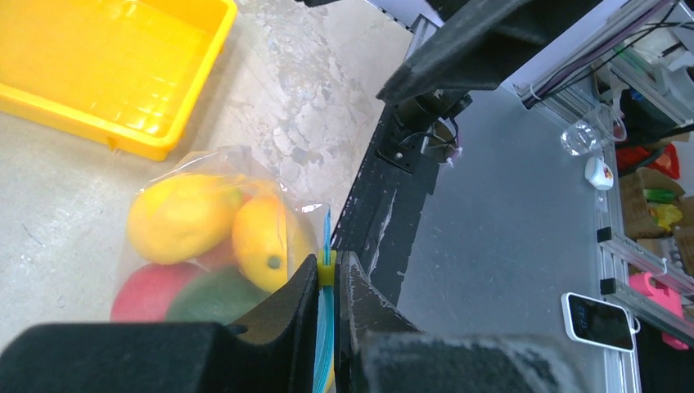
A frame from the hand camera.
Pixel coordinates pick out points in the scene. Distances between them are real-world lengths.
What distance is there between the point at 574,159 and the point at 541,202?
7.9 in
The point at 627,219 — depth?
83.4 in
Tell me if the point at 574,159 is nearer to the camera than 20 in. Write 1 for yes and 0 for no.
0
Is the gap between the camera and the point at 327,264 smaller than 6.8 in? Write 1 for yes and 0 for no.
1
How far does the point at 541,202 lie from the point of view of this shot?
26.3 in
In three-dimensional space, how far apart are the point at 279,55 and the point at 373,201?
10.6 in
